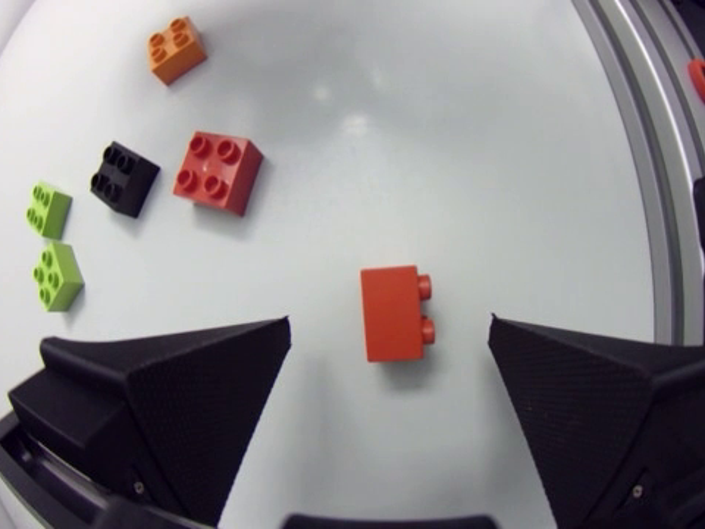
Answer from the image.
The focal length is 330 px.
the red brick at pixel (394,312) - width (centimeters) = 2
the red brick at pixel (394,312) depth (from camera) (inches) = 4
